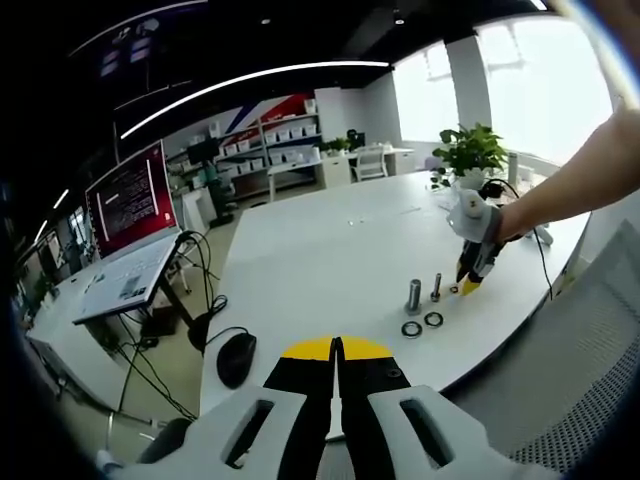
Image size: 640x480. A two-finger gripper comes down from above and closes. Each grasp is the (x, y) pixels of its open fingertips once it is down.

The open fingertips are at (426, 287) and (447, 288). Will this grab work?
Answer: Yes

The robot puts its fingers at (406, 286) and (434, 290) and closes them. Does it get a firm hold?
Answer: No

